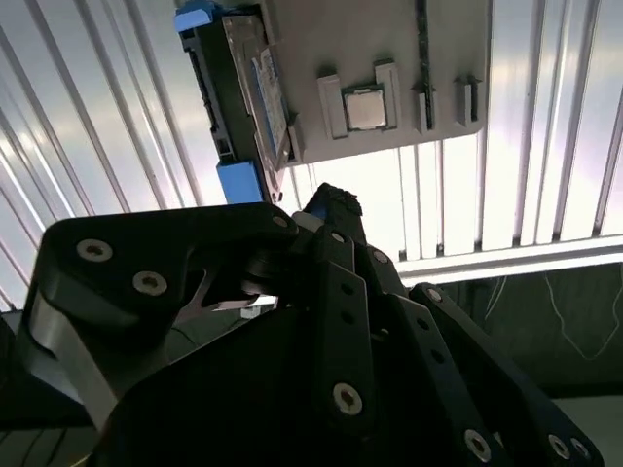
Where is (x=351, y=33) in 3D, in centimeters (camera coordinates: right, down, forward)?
(3.4, -15.9, 30.7)

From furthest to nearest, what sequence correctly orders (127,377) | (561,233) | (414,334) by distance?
(561,233)
(414,334)
(127,377)

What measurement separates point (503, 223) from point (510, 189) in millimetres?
38

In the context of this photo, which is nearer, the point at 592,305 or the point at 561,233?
the point at 561,233

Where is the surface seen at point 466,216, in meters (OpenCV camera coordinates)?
(0.161, -0.016, 0.395)

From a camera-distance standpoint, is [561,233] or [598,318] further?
[598,318]

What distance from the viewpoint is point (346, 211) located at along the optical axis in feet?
0.497

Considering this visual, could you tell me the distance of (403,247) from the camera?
0.418 meters

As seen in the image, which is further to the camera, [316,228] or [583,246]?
[583,246]

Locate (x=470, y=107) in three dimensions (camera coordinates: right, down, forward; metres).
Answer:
(0.132, -0.102, 0.316)

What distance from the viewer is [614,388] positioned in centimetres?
173.5

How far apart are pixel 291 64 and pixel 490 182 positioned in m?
0.219

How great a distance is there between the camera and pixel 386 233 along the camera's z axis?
0.409 metres

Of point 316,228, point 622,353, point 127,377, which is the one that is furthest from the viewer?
point 622,353

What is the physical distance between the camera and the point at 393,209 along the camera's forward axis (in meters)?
0.394

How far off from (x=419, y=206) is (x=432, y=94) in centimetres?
11.9

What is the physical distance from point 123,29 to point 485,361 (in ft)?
1.180

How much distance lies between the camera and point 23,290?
463mm

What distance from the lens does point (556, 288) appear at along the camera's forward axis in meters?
1.453

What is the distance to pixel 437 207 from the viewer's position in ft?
1.285

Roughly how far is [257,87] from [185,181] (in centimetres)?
19.4

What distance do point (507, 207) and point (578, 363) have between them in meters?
1.699

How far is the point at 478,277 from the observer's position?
1.411ft
